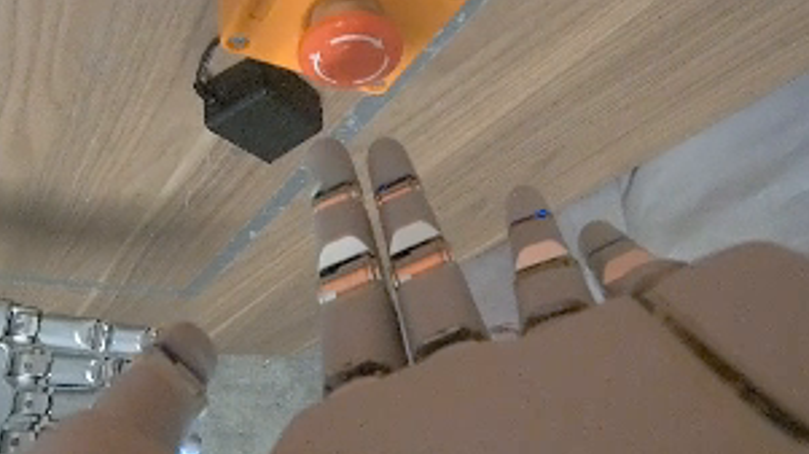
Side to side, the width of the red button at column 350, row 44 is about 4 centimetres.
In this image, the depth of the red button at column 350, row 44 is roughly 22 centimetres.
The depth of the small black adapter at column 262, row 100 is 33 centimetres.
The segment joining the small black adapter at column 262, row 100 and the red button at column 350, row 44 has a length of 12 centimetres.
